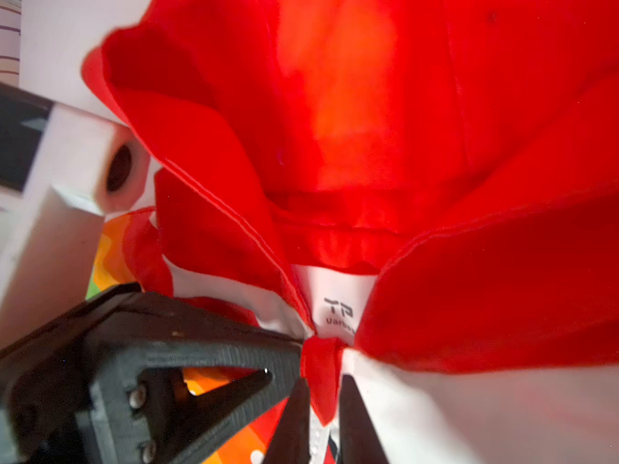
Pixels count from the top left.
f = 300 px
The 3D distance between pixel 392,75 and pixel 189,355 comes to 12.1 cm.
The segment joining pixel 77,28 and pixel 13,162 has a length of 32.7 cm.
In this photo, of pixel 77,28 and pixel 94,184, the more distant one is pixel 77,28.
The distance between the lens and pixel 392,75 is 9.7 cm.
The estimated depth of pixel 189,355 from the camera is 12.2 cm.
